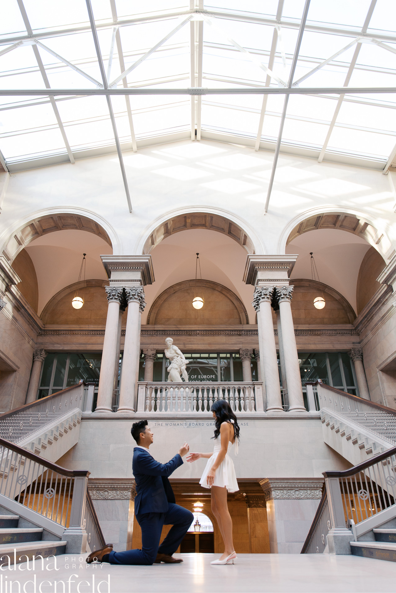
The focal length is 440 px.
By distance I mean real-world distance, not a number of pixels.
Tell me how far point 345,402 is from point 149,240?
8.14 meters

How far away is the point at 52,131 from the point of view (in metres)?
15.2

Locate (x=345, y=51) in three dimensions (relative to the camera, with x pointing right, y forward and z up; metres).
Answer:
(4.19, 12.39, 6.97)

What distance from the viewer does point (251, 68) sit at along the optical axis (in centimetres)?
1400

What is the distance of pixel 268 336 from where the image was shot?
13.4 m

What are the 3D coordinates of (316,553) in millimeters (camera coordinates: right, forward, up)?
(1851, 6893, -4030)

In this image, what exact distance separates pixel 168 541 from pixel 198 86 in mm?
14374

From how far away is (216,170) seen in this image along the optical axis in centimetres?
1633

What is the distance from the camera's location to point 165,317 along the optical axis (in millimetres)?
20673

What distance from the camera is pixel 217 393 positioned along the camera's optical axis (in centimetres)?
1311

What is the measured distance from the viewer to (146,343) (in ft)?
65.1

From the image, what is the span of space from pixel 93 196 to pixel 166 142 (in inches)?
150

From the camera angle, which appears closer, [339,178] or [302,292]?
[339,178]

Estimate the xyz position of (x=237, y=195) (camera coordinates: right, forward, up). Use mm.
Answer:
(1433, 15644, 3619)

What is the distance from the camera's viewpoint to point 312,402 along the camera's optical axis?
1244 centimetres

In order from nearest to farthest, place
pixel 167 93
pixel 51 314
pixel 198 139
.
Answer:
pixel 167 93
pixel 198 139
pixel 51 314

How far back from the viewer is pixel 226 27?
12696 mm

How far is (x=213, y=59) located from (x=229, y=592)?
582 inches

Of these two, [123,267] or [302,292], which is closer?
[123,267]

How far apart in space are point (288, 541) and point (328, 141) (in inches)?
506

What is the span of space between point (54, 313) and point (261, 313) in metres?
11.2

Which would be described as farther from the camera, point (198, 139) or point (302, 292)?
point (302, 292)

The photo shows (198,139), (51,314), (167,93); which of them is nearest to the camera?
(167,93)
